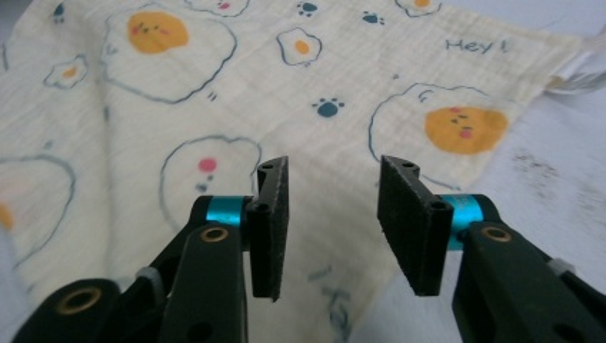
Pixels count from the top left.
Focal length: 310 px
(1) How far does the camera sit from the egg-print cloth at pixel (216,93), in inches?
Solution: Approximately 7.0 inches.
(2) How far does the camera sit from the point at (207,45), in inches?
Solution: Approximately 8.0 inches.
(3) How far does the camera sit from the point at (550,235), in inches?
Solution: Approximately 4.7 inches.
(4) How far does the camera sit from the point at (536,69), in inches?
Solution: Approximately 6.7 inches.
(5) How far does the camera sit from the point at (199,133), in inches?
Solution: Approximately 6.4 inches.
(6) How far does the camera sit from the point at (466,312), in inches?
Solution: Approximately 2.7 inches.
(7) I'd like the distance from the camera to the point at (390,275). (in inches)
Solution: Approximately 4.5 inches.
(8) Tell me if the point at (370,295) is nearer to the camera than 7 inches.
Solution: Yep.
